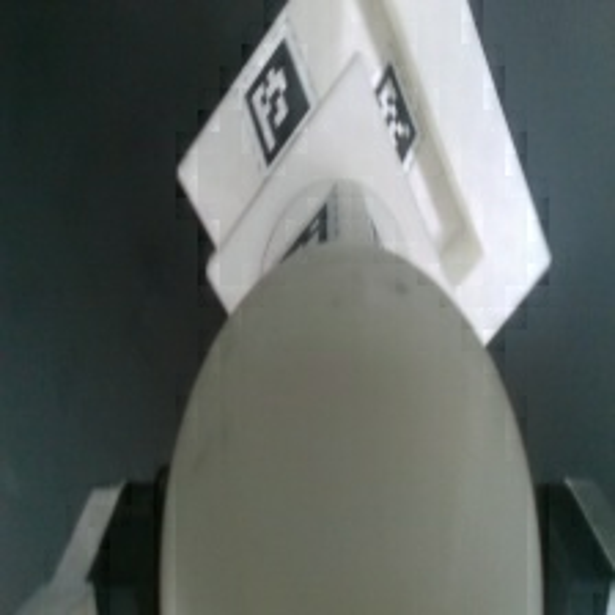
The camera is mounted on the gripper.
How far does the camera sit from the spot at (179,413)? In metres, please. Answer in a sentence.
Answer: Measured from the camera, the spot at (179,413) is 0.209 m away.
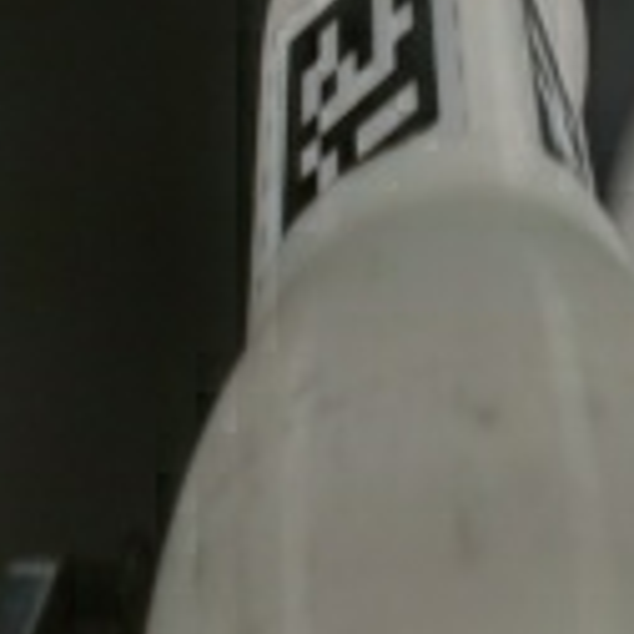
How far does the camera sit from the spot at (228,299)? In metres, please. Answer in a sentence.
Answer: Measured from the camera, the spot at (228,299) is 0.228 m away.
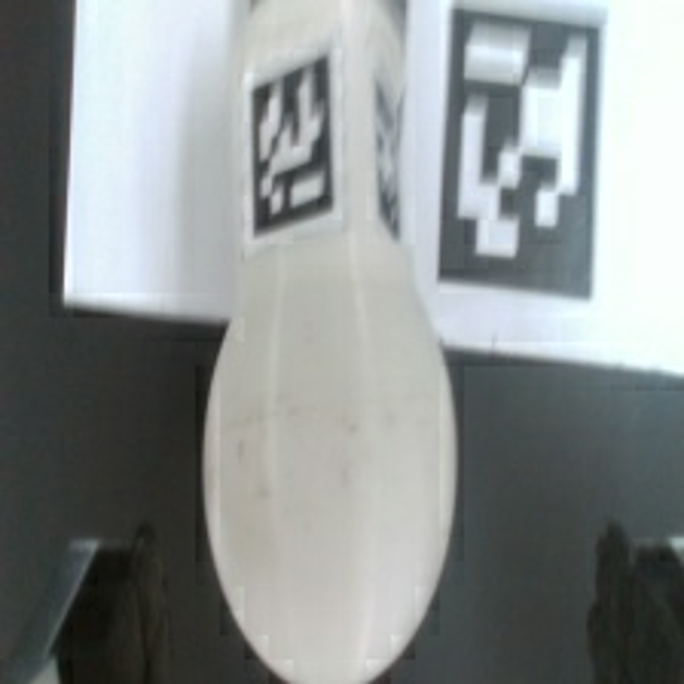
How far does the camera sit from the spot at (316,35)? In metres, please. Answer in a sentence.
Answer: Measured from the camera, the spot at (316,35) is 0.104 m away.
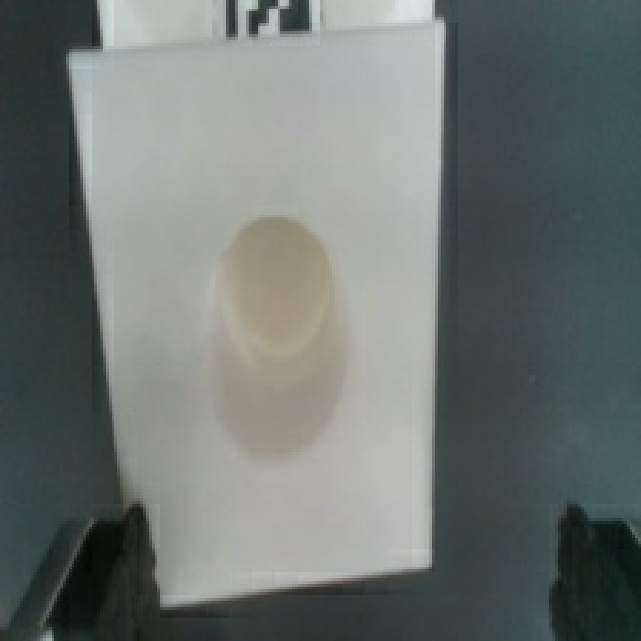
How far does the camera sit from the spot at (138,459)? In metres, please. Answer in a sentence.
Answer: Measured from the camera, the spot at (138,459) is 0.079 m away.
